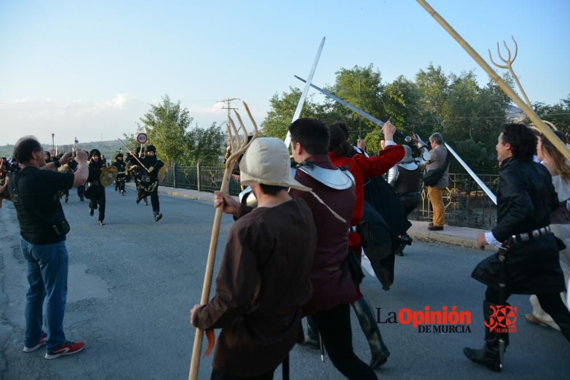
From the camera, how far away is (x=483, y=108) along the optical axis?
28.8 m

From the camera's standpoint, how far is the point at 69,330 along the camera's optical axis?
4.30m

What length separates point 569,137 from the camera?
742 inches

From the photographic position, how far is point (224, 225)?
404 inches

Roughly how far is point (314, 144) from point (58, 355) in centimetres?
279

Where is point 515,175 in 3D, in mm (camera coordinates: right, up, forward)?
(1519, 98, 2955)

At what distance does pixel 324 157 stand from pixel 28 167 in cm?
250

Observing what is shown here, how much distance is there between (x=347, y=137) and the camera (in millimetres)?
3682

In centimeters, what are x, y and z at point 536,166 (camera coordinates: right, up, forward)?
(171, 16, 304)

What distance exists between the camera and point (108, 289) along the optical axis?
5.60 m

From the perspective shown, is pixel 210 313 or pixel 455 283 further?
pixel 455 283

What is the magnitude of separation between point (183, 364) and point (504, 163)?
2.84 metres

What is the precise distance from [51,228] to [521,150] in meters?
3.61

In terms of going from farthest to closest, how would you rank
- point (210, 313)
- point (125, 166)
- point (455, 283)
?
1. point (125, 166)
2. point (455, 283)
3. point (210, 313)

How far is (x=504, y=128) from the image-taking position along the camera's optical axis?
124 inches

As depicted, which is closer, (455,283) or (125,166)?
(455,283)

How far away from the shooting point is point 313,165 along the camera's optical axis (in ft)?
8.77

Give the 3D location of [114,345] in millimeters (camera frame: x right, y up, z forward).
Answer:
(-1501, -1368, 3941)

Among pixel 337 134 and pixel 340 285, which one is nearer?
pixel 340 285

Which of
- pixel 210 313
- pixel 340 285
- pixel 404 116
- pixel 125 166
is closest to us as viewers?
pixel 210 313

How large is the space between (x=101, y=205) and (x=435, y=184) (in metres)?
7.76

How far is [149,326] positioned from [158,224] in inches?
257

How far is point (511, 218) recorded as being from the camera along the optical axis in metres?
2.92
